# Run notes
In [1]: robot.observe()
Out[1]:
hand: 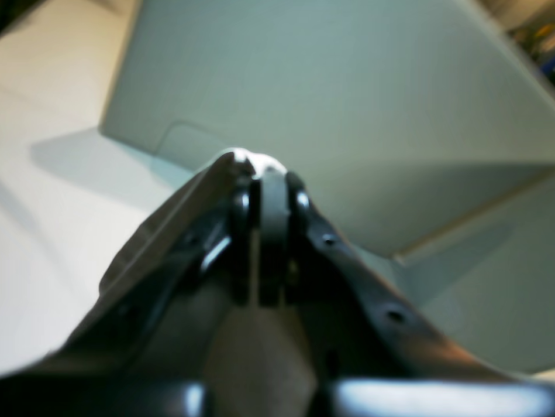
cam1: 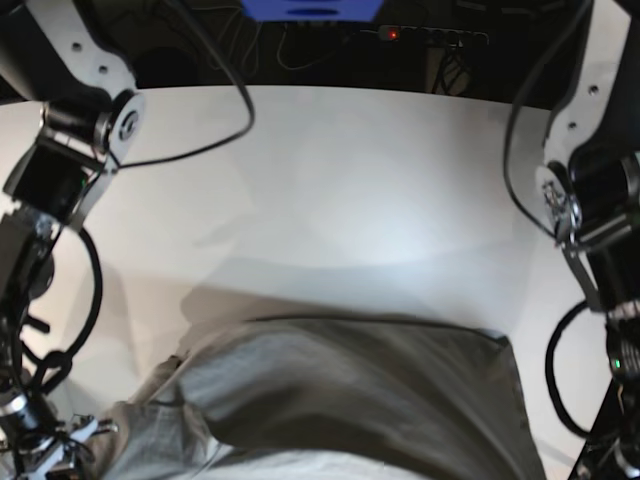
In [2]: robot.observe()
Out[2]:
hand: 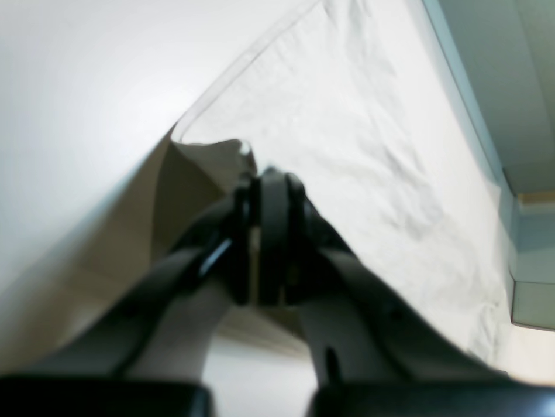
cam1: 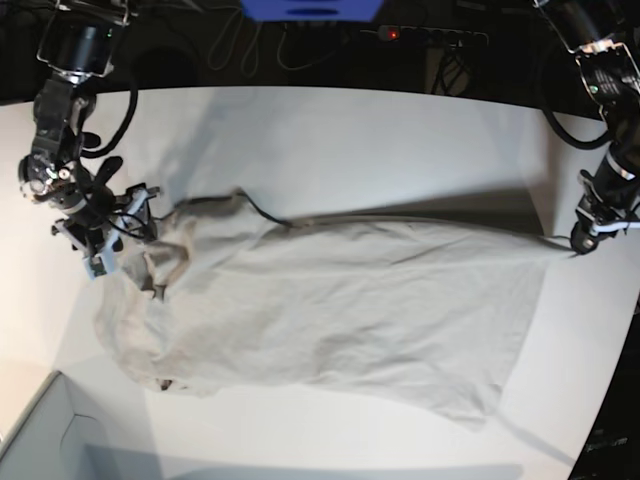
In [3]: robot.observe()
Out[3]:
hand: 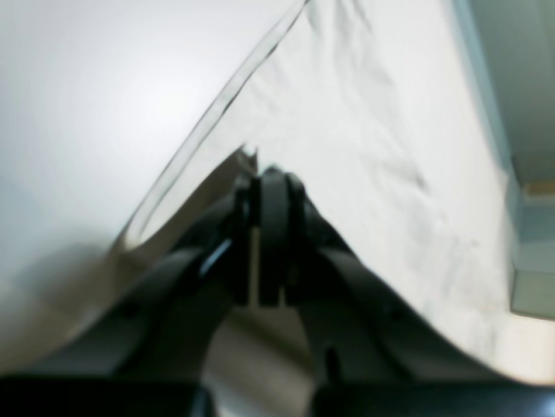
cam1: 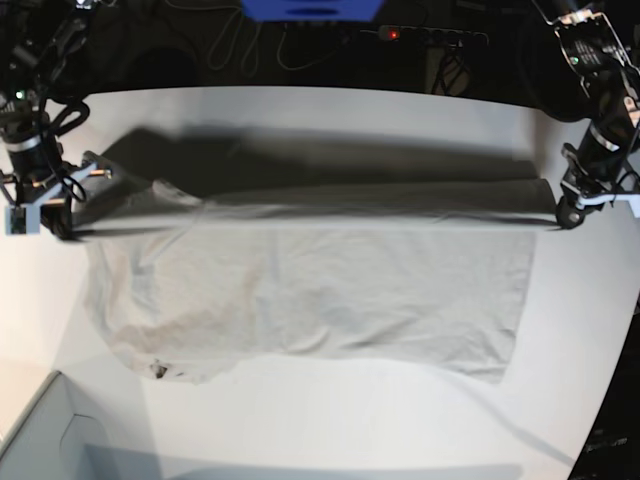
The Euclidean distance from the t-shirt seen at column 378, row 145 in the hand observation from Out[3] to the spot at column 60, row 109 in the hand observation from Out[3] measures 32.9 cm.
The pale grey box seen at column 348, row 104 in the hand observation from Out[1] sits 52.8 cm from the camera.
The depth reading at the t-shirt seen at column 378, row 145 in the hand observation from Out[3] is 39.3 cm.
